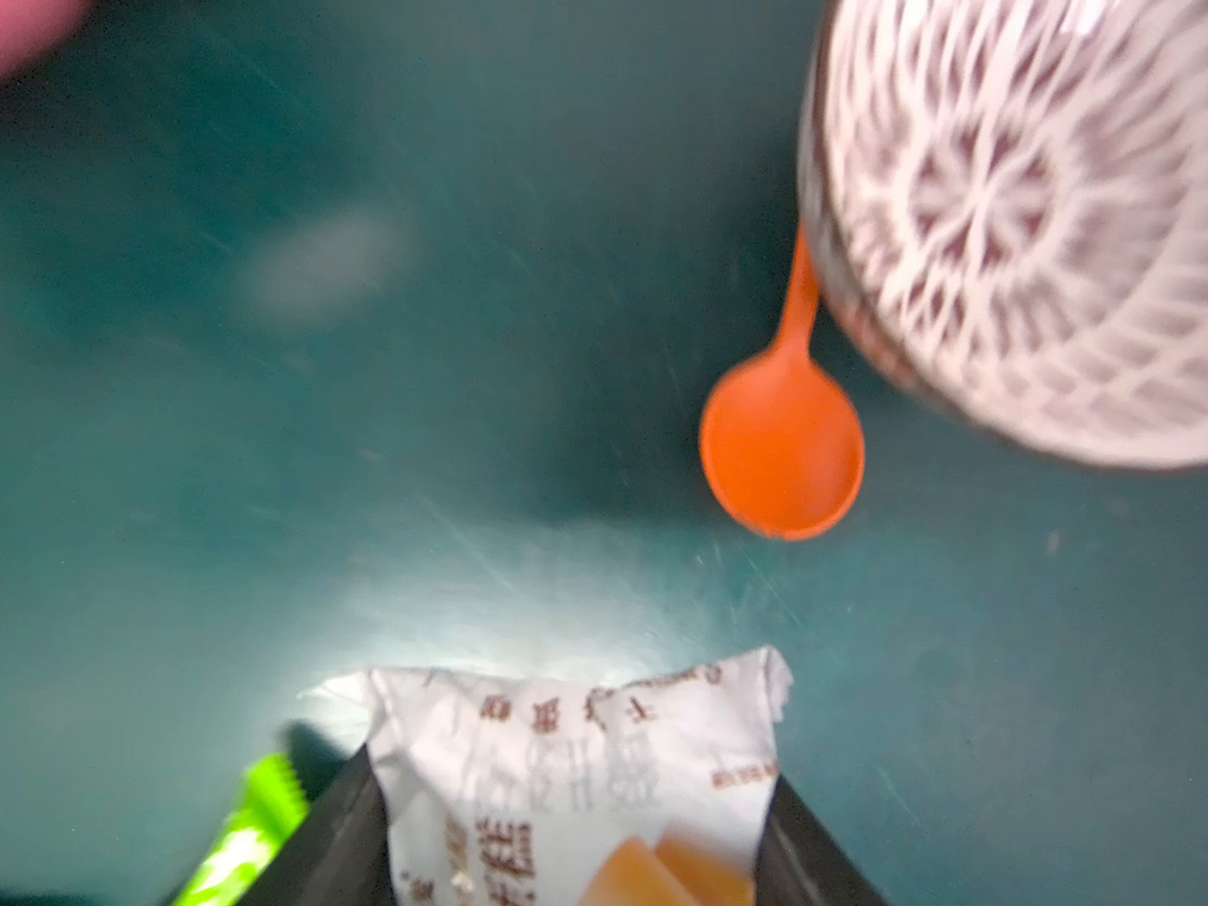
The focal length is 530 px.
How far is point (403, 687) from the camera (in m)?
0.079
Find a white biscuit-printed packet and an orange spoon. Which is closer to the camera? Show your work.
White biscuit-printed packet: at (573, 803), depth ~ 6.7 cm
Orange spoon: at (782, 431), depth ~ 14.2 cm
Depths: 6.7 < 14.2
Closer to the camera: white biscuit-printed packet
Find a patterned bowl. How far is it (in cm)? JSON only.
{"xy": [1126, 324], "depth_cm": 10.3}
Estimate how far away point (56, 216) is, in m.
0.158
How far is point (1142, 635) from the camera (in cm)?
15.2
